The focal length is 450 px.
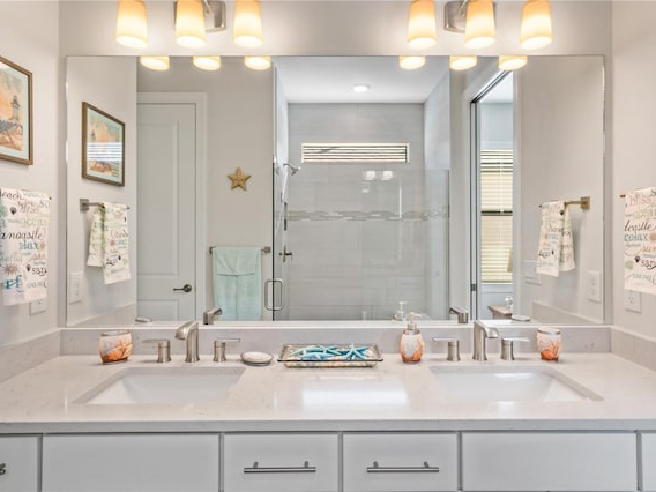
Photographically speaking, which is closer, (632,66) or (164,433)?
(164,433)

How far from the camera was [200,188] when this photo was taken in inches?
71.6

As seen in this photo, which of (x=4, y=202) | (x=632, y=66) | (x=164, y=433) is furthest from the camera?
(x=632, y=66)

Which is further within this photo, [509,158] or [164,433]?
[509,158]

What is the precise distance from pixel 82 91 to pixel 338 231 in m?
1.16

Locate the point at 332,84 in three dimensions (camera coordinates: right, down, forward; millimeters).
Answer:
(16, -652, 1833)

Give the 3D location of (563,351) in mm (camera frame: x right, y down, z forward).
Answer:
(916, 412, 1767)

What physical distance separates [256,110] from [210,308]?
32.4 inches

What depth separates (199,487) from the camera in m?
1.12

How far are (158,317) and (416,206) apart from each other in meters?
1.14

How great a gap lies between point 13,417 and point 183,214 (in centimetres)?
90

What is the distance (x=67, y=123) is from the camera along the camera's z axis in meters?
1.76

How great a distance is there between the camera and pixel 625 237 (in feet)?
5.14

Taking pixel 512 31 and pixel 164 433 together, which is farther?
pixel 512 31

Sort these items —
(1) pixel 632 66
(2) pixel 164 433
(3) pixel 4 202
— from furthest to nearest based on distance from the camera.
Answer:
(1) pixel 632 66 > (3) pixel 4 202 > (2) pixel 164 433

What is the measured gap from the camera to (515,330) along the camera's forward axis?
1.80 m

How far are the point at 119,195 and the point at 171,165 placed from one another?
9.4 inches

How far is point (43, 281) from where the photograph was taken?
1487 millimetres

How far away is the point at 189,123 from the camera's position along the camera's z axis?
1792mm

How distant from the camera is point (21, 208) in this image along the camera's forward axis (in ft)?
4.59

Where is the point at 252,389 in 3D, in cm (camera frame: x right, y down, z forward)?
(-22, 42, 132)

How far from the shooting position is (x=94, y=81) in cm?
180

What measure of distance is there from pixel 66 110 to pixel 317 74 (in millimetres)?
991
